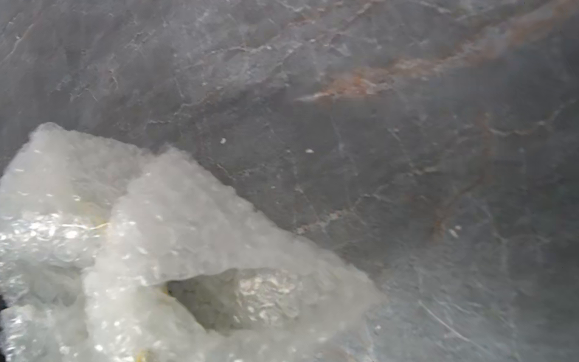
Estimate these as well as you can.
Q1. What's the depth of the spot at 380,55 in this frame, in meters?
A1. ~0.169 m

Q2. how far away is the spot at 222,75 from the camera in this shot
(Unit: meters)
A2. ~0.203 m

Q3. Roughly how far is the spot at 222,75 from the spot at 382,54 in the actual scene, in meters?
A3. ~0.078 m

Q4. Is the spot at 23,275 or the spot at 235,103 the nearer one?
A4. the spot at 23,275

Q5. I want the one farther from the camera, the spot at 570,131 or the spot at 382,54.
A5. the spot at 382,54

